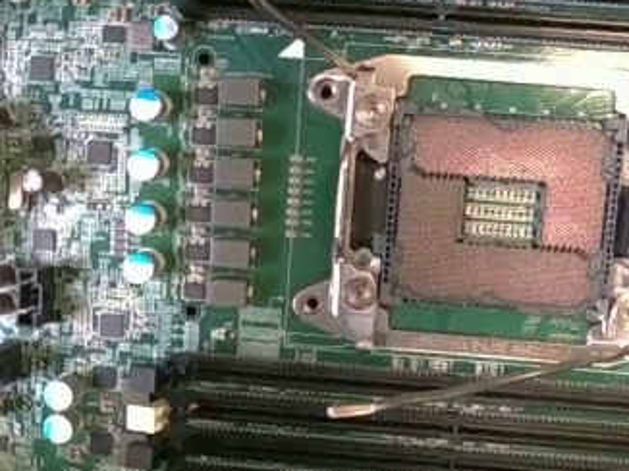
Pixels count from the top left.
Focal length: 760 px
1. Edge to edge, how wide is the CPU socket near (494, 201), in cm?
roughly 5.9 cm
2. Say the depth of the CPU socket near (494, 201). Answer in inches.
It's roughly 7.8 in from the lens.
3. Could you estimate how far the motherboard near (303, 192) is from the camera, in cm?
It's 20.1 cm away.
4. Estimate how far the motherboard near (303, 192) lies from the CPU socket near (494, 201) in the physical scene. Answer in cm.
Roughly 5.0 cm.
